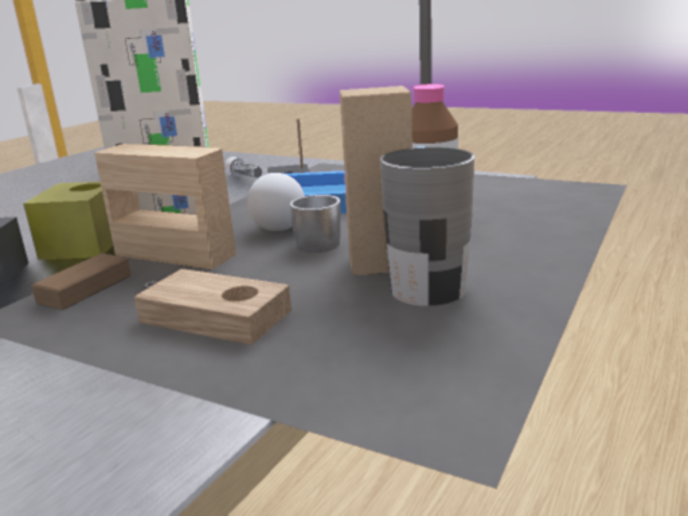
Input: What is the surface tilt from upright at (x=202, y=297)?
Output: 90°
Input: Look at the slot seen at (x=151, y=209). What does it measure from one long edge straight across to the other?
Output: 3.1 cm
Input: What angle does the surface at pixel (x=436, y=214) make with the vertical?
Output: 2°
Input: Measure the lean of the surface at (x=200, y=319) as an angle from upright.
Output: 0°
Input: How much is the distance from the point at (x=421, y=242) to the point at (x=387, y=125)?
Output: 9.6 cm
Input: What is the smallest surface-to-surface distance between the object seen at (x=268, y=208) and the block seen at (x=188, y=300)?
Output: 12.4 cm
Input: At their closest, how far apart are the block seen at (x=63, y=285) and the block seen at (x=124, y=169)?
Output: 3.2 cm
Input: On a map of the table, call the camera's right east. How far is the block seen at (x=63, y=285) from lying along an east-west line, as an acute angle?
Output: 62°
